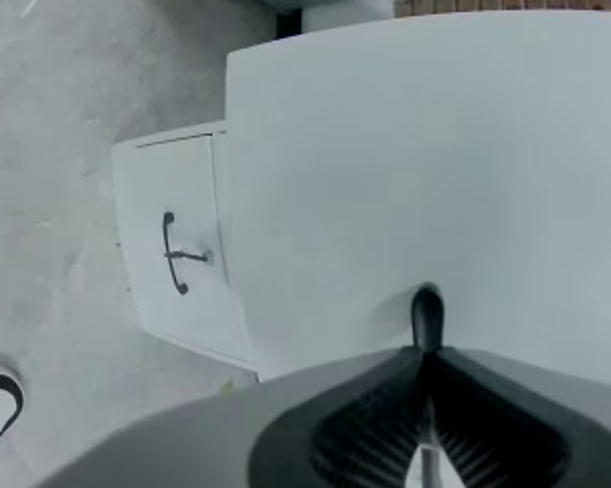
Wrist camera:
1. Distance from the point at (191, 187) to the point at (166, 225), in centimetres? Use a full sentence.
Measured point to point, the point at (166, 225) and the point at (191, 187) are 7.7 centimetres apart.
2. Tell me the distance from the camera to the point at (191, 187). Give it in centimetres. Use a full sentence.
Judging by eye, the point at (191, 187) is 40.6 centimetres from the camera.
3. What's the range from the camera to the point at (209, 156), in centimetres? Use a full sentence.
The distance between the camera and the point at (209, 156) comes out to 37.6 centimetres.
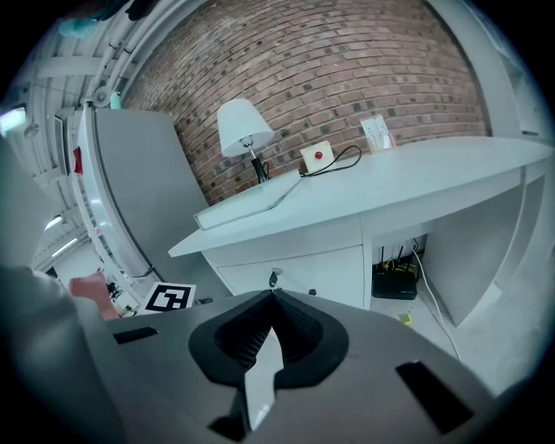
4. Distance from the point at (280, 224) to the point at (307, 121), in centimetres? Use a full sentence.
Measured point to point, the point at (307, 121) and the point at (280, 224) are 62.0 centimetres apart.
5. Tell me the distance from the camera to the point at (258, 336). Give it in centimetres. Use a full sentence.
Judging by eye, the point at (258, 336) is 8.4 centimetres from the camera.
6. What's the range from the camera to the point at (307, 121), in centimetres? Use a full sentence.
The distance between the camera and the point at (307, 121) comes out to 49.2 centimetres.
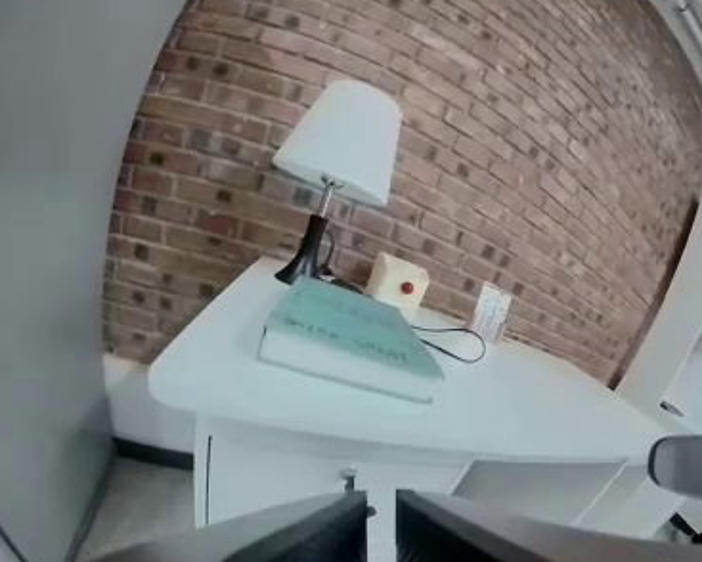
7. Distance from the point at (373, 142) to the point at (236, 381), in centimetres? Use a full sentence.
Measured point to point, the point at (236, 381) and the point at (373, 142) are 40.2 centimetres apart.
8. Tell me the distance from the camera to the point at (373, 142). Give it in centimetres. Use a full sentence.
Judging by eye, the point at (373, 142) is 44.5 centimetres from the camera.
9. What's the range from the camera to the point at (446, 109), in centimetres? Use a full sentence.
The distance between the camera and the point at (446, 109) comes out to 68.9 centimetres.
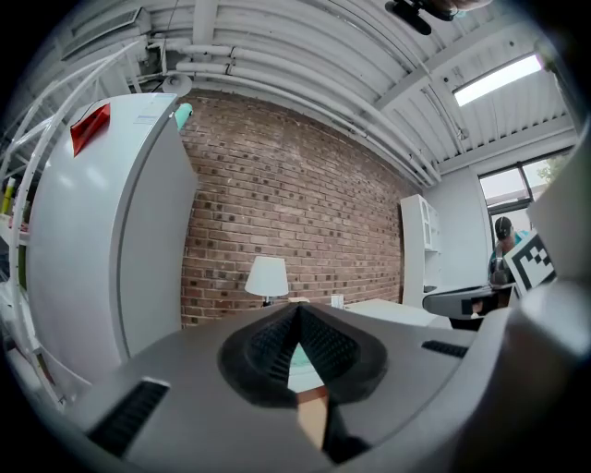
10. Distance from the point at (216, 225) to the point at (387, 127), in centimetres? Use a full sentence.
Measured point to point, the point at (387, 127) and the point at (216, 225) are 173.9 centimetres apart.
11. Tell me the distance from the camera to the point at (379, 260). Give it in centimetres. Use a full sentence.
Judging by eye, the point at (379, 260) is 121.7 centimetres from the camera.
12. What's the range from the camera to the point at (295, 253), in centimetres? Use a full sentence.
The distance between the camera and the point at (295, 253) comes out to 90.1 centimetres.
